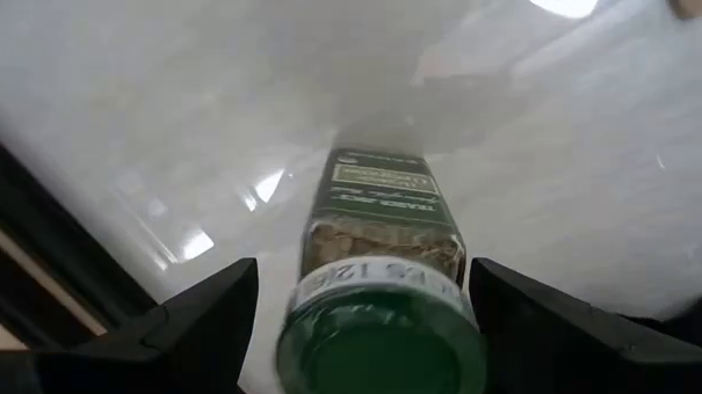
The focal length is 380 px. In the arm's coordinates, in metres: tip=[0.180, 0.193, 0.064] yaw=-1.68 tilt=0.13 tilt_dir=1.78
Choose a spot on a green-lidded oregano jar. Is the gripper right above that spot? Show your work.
Green-lidded oregano jar: pixel (381, 349)
Going straight down, the gripper lands at: (368, 277)
Error right in the picture ≈ 0.004 m
Error up in the picture ≈ 0.010 m, ignoring height (the point only appears below the landing spot because of the viewpoint)
Picture right, in the arm's axes = (cos(yaw), sin(yaw)) = (cos(-1.68), sin(-1.68)) = (-0.109, -0.994)
Picture up, in the arm's axes = (-sin(yaw), cos(yaw)) = (0.994, -0.109)
Move = error right · picture right + error up · picture up = 0.004 · (-0.109, -0.994) + 0.010 · (0.994, -0.109) = (0.010, -0.005) m
New position = tip + move = (0.180, 0.193) + (0.010, -0.005) = (0.190, 0.188) m
Length of the move = √(0.010² + (-0.005)²) = 0.011 m
Lined up (within 0.02 m)? 0.011 < 0.02, so yes
